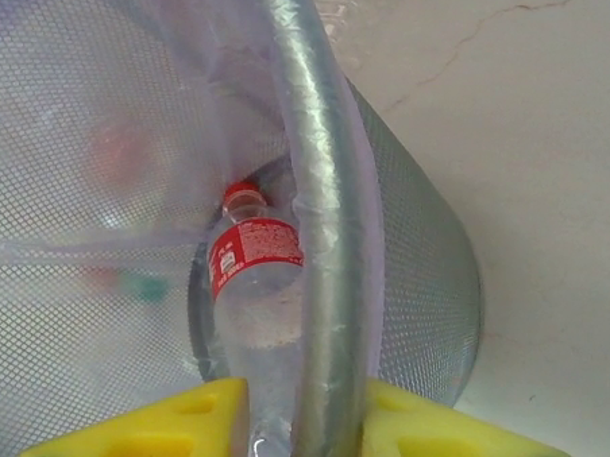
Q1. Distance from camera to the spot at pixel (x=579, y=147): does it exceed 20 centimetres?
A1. Yep

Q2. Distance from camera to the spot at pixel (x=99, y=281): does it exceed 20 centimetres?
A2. Yep

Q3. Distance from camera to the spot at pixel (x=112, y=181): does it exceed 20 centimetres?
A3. Yep

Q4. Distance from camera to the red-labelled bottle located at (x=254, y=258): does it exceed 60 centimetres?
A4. Nope

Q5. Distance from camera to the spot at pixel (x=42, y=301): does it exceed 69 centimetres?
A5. Nope

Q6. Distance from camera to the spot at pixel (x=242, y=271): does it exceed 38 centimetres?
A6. Nope

